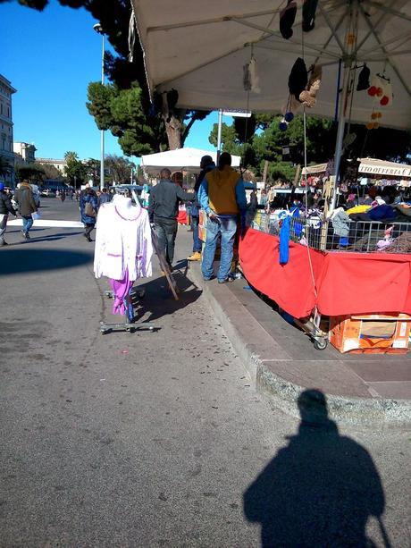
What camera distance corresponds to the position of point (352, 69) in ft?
17.2

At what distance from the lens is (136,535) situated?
6.63 feet

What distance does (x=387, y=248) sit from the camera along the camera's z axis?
4.11 m

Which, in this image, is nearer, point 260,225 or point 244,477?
point 244,477

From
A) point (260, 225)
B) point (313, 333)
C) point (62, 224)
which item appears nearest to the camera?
point (313, 333)

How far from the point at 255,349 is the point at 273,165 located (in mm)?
31103

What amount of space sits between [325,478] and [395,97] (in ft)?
22.7

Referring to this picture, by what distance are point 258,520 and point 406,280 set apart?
8.72 ft

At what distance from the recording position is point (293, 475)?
2516 millimetres

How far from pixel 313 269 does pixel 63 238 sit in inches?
450

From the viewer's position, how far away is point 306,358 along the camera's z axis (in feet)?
12.3

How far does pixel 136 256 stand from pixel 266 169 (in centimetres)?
2861

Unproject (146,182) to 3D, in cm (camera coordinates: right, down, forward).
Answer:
(-481, -738, 3303)

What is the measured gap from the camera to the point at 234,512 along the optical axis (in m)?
2.20

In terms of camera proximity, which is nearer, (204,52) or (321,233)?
(321,233)

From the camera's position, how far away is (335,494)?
2.35 meters

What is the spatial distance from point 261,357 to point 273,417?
0.64 metres

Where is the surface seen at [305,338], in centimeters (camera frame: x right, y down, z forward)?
(107, 69, 439)

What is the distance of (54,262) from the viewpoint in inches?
375

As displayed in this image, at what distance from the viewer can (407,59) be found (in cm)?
614

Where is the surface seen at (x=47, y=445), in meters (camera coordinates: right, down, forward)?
(-1.06, 1.15, 2.73)

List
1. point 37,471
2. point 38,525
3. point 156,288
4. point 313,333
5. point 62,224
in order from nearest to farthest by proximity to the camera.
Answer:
point 38,525
point 37,471
point 313,333
point 156,288
point 62,224

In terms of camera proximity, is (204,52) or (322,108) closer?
(204,52)
